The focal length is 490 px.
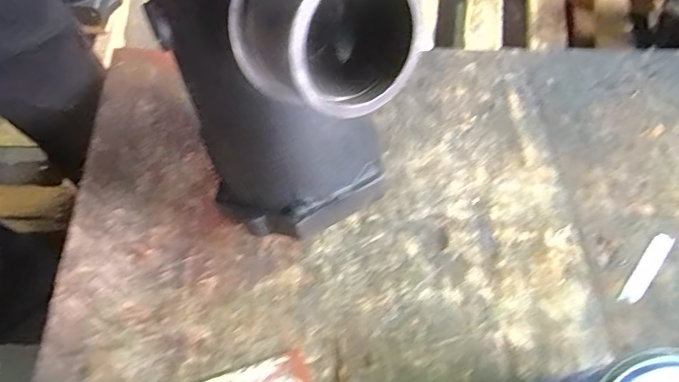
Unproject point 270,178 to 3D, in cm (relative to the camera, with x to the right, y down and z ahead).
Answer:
(-6.2, -1.1, 43.2)

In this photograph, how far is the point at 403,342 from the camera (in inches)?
19.82

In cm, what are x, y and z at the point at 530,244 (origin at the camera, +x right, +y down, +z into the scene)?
(21.7, 6.1, 55.6)

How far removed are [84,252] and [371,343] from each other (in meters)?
0.33

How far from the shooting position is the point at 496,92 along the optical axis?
0.66 metres

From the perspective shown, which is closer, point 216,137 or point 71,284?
point 216,137

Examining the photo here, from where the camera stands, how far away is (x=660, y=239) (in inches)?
21.71

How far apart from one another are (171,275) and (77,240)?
0.379ft

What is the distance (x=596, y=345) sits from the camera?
19.85 inches

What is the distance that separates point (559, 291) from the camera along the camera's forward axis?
532 millimetres

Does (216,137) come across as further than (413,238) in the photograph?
No

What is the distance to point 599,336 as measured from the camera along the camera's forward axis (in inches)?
20.02

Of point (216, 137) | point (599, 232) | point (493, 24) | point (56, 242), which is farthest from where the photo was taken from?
point (493, 24)

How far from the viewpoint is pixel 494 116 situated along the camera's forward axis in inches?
25.28

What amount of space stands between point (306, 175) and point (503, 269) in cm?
25.3

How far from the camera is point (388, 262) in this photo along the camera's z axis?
0.55 meters

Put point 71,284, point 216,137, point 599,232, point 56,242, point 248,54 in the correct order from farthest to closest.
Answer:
point 56,242, point 599,232, point 71,284, point 216,137, point 248,54

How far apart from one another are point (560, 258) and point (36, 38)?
2.143ft

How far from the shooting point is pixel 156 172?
582 mm

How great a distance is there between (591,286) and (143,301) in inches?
19.01

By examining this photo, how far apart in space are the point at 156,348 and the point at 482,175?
16.36 inches

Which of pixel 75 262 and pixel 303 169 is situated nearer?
pixel 303 169

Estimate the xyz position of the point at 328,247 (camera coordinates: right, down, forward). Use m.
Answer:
(-0.013, 0.063, 0.549)
